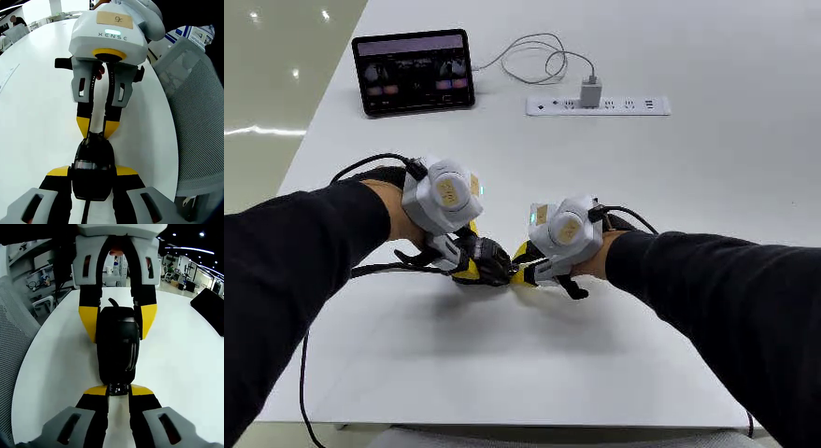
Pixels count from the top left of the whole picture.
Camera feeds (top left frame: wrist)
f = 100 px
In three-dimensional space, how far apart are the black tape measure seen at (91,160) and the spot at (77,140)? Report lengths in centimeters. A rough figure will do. Approx. 10 cm.
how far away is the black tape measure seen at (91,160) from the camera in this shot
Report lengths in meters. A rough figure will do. Approx. 0.09 m.
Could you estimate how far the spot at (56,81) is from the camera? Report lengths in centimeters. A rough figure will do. Approx. 23 cm.
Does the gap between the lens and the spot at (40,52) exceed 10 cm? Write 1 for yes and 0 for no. 1
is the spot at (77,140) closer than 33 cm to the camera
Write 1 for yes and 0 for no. 1
